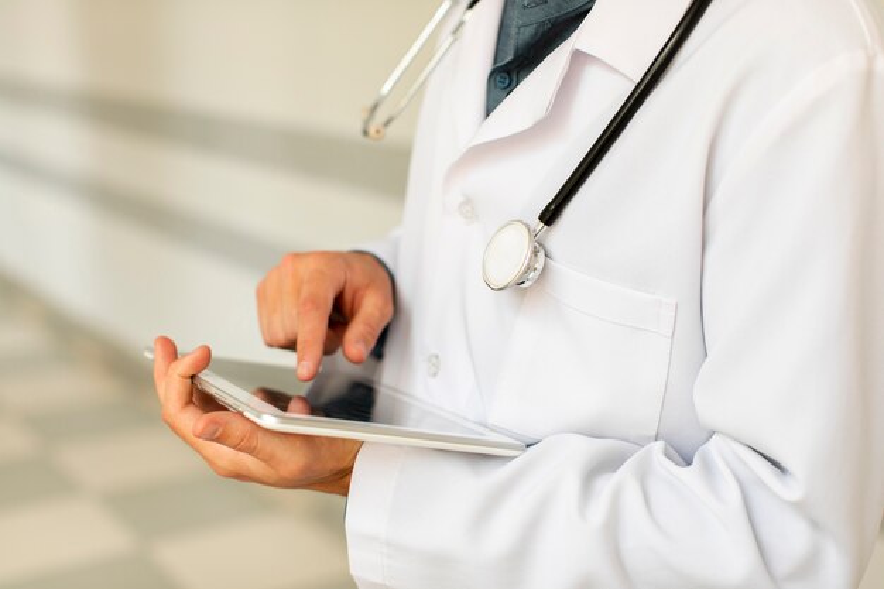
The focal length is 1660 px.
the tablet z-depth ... 39.5 inches
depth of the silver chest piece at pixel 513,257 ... 37.6 inches
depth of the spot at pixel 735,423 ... 35.0 inches
